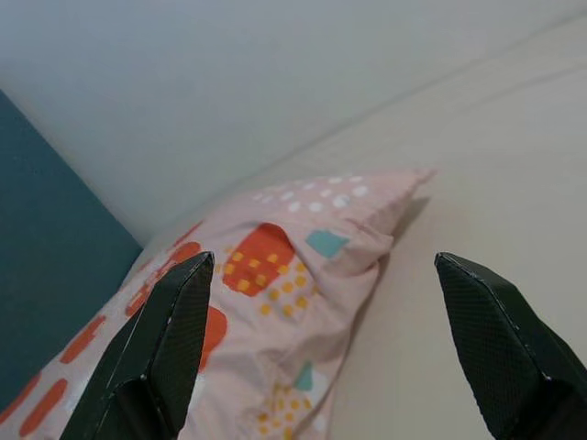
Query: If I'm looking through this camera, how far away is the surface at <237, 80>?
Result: 84.6 cm
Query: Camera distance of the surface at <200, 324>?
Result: 9.8 cm
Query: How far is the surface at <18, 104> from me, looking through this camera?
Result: 84.4 cm
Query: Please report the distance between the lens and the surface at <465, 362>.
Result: 9.6 cm
